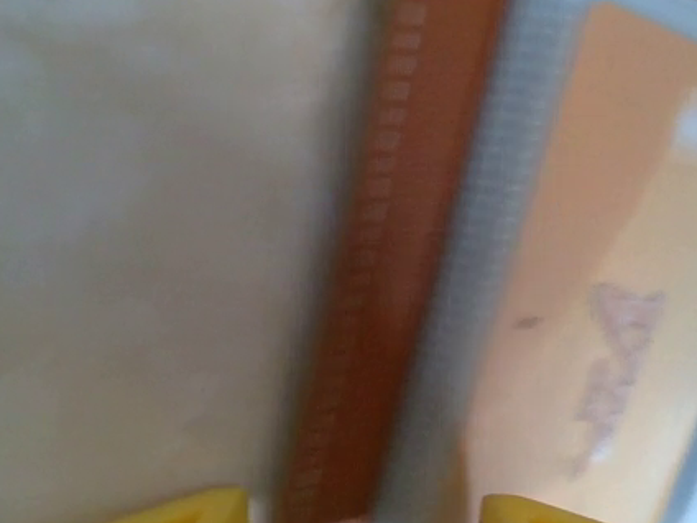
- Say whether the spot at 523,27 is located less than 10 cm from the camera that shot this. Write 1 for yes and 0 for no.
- 1
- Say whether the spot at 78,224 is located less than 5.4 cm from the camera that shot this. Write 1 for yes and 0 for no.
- 0
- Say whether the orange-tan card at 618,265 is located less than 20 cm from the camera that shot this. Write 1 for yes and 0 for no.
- 1
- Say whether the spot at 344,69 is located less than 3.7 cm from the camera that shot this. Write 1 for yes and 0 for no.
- 0
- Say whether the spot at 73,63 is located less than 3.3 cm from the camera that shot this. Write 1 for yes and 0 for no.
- 0
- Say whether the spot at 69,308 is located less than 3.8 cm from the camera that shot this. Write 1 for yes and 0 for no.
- 0
